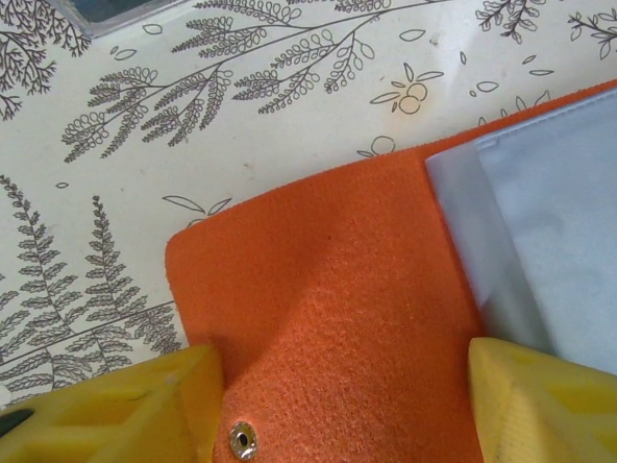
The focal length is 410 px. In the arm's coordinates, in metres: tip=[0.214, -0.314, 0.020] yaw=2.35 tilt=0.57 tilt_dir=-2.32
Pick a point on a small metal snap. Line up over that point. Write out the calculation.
Small metal snap: at (242, 436)
Where the gripper would land: (344, 362)
Offset right in the image ≈ -0.024 m
Offset up in the image ≈ -0.016 m
Image right, in the arm's axes = (cos(yaw), sin(yaw)) = (cos(2.35), sin(2.35)) = (-0.703, 0.711)
Image up, in the arm's axes = (-sin(yaw), cos(yaw)) = (-0.711, -0.703)
Move = offset right × image right + offset up × image up = -0.024 × (-0.703, 0.711) + (-0.016) × (-0.711, -0.703) = (0.028, -0.006) m
Goal = tip + move = (0.214, -0.314) + (0.028, -0.006) = (0.242, -0.320) m
Length of the move = √(0.028² + (-0.006)²) = 0.029 m
Already lined up (within 0.02 m)? 0.029 ≥ 0.02, so no
